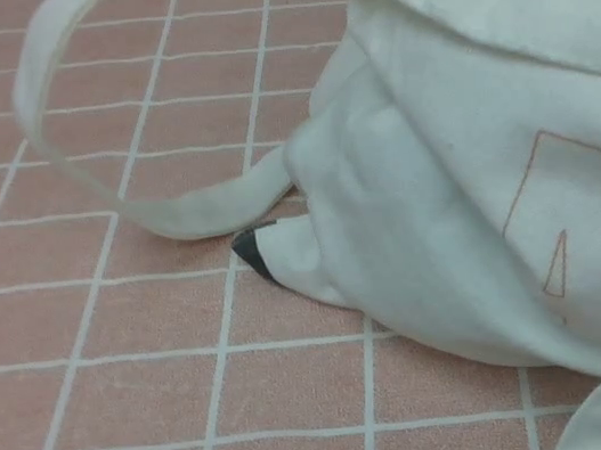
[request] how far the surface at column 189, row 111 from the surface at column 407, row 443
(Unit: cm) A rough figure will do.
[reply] 21 cm
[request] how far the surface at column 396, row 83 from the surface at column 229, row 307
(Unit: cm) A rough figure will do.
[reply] 12 cm
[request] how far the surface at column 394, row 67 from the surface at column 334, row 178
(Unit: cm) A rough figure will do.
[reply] 5 cm
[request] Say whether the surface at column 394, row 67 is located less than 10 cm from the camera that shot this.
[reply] no
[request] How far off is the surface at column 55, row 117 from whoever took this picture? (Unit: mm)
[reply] 462 mm
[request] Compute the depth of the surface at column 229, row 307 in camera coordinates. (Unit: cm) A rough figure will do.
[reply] 35 cm
